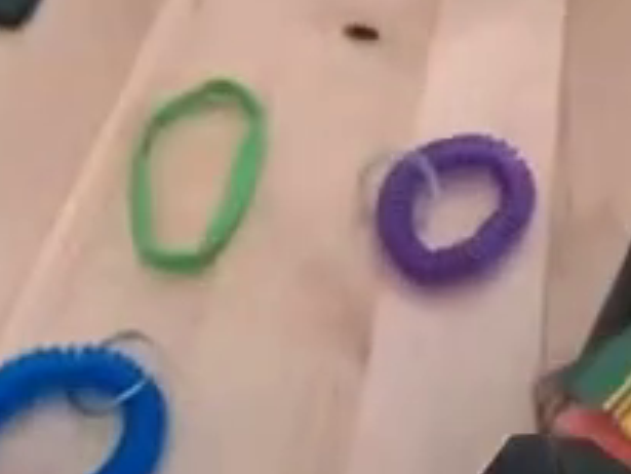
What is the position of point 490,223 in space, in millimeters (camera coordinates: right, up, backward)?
(53, 4, -293)

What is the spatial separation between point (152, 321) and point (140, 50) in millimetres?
109

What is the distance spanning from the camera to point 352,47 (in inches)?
13.81

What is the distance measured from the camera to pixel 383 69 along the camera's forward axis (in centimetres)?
34.5

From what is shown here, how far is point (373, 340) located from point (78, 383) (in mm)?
76

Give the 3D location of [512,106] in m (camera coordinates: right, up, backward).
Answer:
(0.068, 0.044, -0.337)

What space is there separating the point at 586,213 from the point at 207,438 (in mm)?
137

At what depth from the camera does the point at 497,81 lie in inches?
13.56

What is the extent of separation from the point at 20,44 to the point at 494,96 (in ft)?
0.506

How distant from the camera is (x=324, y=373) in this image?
26.4 cm

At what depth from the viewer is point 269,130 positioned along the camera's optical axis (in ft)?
1.055

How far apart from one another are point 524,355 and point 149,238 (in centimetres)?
11.0

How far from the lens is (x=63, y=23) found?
34.8 cm

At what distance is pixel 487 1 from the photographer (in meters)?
0.374

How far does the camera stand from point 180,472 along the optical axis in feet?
0.801

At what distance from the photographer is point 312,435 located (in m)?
0.252

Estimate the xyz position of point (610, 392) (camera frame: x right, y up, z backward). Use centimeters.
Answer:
(4.7, -2.5, -15.2)
